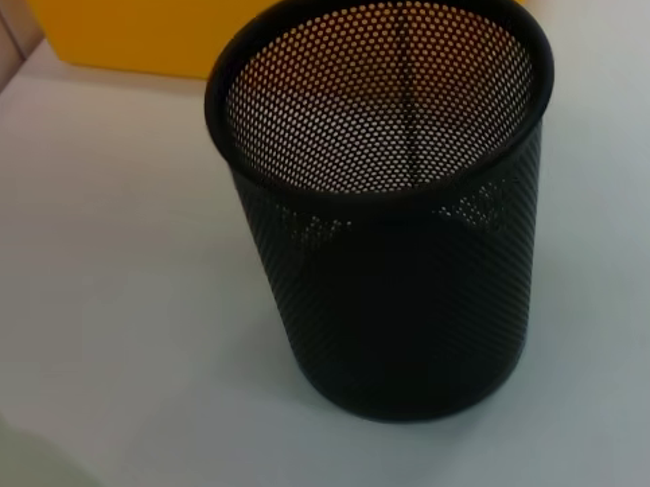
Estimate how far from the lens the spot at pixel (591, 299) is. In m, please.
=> ~0.267 m.
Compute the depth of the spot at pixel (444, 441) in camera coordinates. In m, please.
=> ~0.244 m.
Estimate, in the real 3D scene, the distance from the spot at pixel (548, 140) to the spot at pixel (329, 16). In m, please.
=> ~0.126 m.
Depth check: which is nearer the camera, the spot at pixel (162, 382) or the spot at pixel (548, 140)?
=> The spot at pixel (162, 382).
